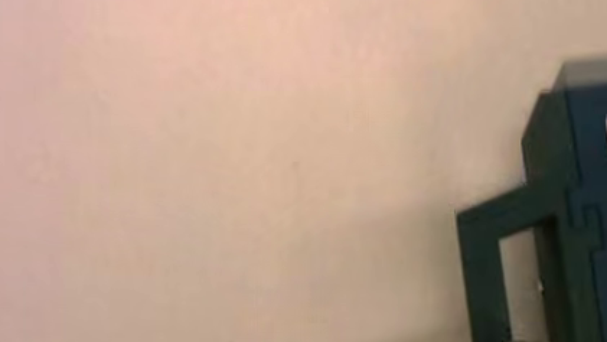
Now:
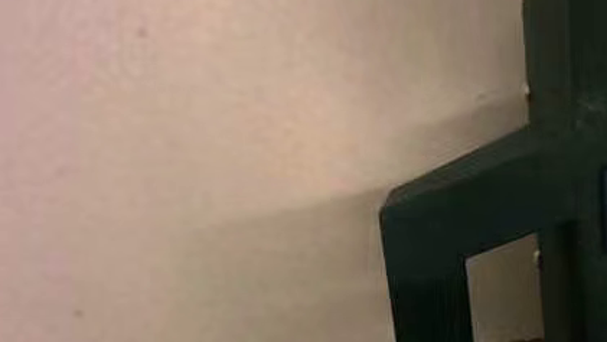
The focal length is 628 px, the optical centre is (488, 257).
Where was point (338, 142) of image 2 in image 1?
[419, 234]
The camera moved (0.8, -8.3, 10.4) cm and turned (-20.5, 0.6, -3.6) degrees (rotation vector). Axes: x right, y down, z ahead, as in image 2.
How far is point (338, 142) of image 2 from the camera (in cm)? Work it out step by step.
In image 1: (419, 234)
Lens distortion: small
With the camera's turn undone = (419, 234) rotated by (20.5, -0.6, 3.6) degrees = (415, -10)
Parallax in y = -10 − 142 = -152 px
Pixels from centre = -10 − 257 = -267 px
Depth = (focal length × move down − pixels from centre × move ahead) ÷ parallax = (628 × (-8.3) − (-267) × 10.4) ÷ (-152) = (-5212.4 − (-2776.8)) ÷ (-152) = -2435.6 ÷ (-152) = 16.0 cm
